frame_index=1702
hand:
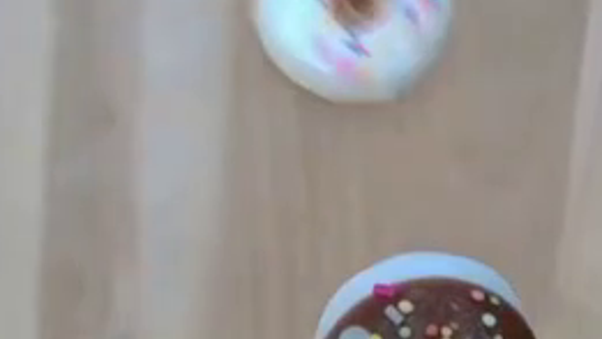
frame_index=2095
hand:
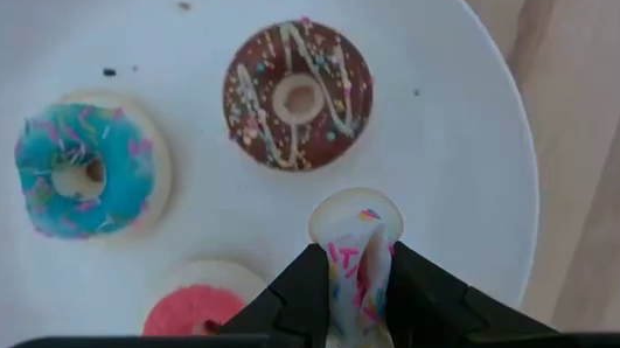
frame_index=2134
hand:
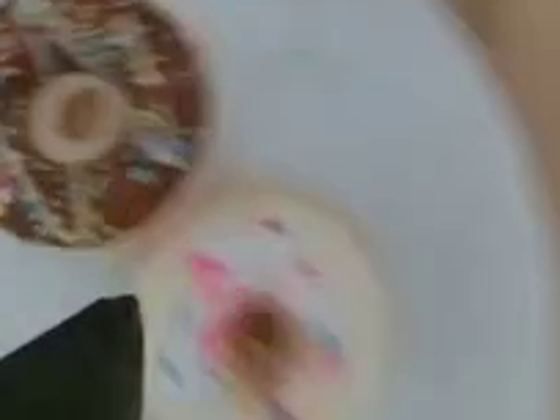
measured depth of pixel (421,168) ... 16.0 centimetres
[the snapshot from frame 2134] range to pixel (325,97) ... 16.4 centimetres
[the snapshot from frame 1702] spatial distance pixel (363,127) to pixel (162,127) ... 5.4 centimetres
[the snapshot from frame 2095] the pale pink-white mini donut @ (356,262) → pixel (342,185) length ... 5.0 centimetres
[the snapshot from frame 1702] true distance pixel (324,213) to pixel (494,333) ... 12.2 centimetres
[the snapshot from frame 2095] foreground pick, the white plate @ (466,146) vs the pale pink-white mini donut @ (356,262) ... The pale pink-white mini donut
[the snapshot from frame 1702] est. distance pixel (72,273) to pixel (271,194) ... 5.9 centimetres
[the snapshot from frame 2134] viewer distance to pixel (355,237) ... 16.9 centimetres
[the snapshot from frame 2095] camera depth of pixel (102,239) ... 13.7 centimetres
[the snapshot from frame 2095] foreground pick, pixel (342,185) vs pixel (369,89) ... Pixel (369,89)
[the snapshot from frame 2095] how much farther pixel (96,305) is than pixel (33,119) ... 2.3 centimetres
